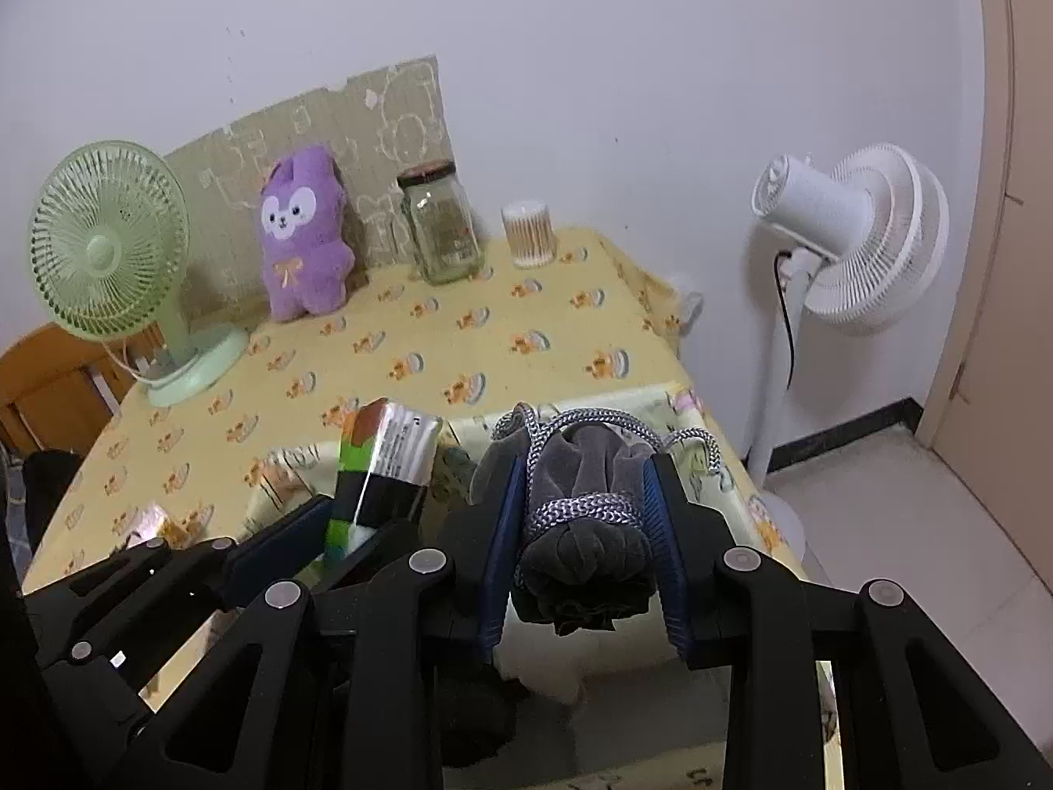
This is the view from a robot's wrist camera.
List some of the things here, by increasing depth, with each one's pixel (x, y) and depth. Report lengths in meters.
glass jar: [434, 206]; 0.514 m
purple plush toy: [307, 263]; 0.515 m
white standing fan: [868, 236]; 0.541 m
cotton swab container: [530, 235]; 0.552 m

